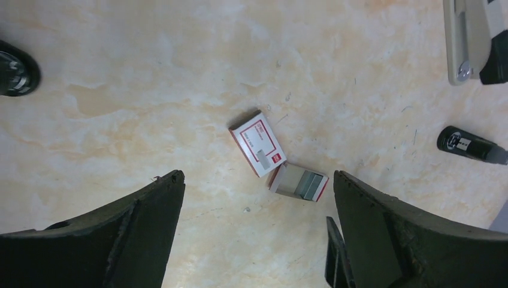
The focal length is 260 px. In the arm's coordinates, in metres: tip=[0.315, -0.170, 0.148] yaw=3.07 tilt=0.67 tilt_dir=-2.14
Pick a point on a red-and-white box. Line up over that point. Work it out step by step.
Red-and-white box: at (253, 133)
Where the gripper would land: (212, 126)
Offset right in the image ≈ 0.040 m
Offset up in the image ≈ -0.007 m
Image right, in the arm's axes = (cos(yaw), sin(yaw)) = (cos(3.07), sin(3.07)) = (-0.997, 0.072)
Image up, in the arm's axes = (-sin(yaw), cos(yaw)) = (-0.072, -0.997)
Move = offset right × image right + offset up × image up = 0.040 × (-0.997, 0.072) + (-0.007) × (-0.072, -0.997) = (-0.039, 0.010) m
Goal = tip + move = (0.315, -0.170) + (-0.039, 0.010) = (0.276, -0.160) m
Length of the move = √((-0.039)² + 0.010²) = 0.040 m
Lined up before the move (within 0.02 m)? 0.040 ≥ 0.02, so no
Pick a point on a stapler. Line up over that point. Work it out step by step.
Stapler: at (475, 31)
Where the gripper would land: (212, 126)
Offset right in the image ≈ 0.319 m
Offset up in the image ≈ 0.103 m
Image right, in the arm's axes = (cos(yaw), sin(yaw)) = (cos(3.07), sin(3.07)) = (-0.997, 0.072)
Image up, in the arm's axes = (-sin(yaw), cos(yaw)) = (-0.072, -0.997)
Move = offset right × image right + offset up × image up = 0.319 × (-0.997, 0.072) + 0.103 × (-0.072, -0.997) = (-0.325, -0.080) m
Goal = tip + move = (0.315, -0.170) + (-0.325, -0.080) = (-0.010, -0.250) m
Length of the move = √((-0.325)² + (-0.080)²) = 0.335 m
Lined up before the move (within 0.02 m)? 0.335 ≥ 0.02, so no
